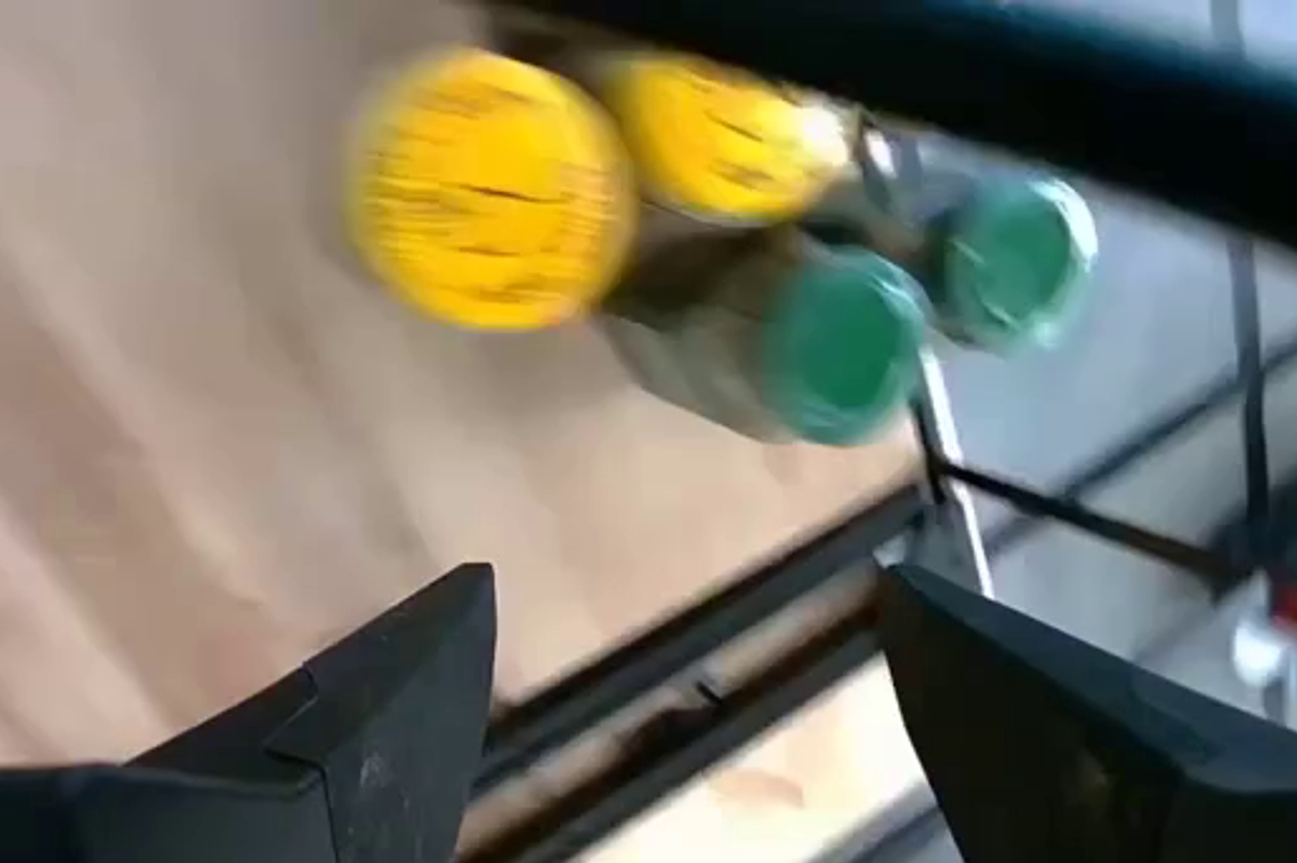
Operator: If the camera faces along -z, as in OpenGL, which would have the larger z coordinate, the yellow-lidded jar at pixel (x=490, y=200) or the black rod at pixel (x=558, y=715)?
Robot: the yellow-lidded jar
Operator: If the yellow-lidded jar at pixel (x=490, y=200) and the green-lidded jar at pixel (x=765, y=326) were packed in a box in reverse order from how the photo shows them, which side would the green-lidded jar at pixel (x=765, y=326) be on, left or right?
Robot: left
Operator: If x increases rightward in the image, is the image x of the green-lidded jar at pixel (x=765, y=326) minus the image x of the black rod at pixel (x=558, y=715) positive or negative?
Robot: positive
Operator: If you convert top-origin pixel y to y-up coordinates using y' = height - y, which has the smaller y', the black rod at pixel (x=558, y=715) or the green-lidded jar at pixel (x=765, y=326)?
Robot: the black rod
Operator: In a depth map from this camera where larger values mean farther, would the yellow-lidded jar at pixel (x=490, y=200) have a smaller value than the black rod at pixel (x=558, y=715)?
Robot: yes
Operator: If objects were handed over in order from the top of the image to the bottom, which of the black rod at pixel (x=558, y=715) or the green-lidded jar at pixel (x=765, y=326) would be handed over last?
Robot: the black rod
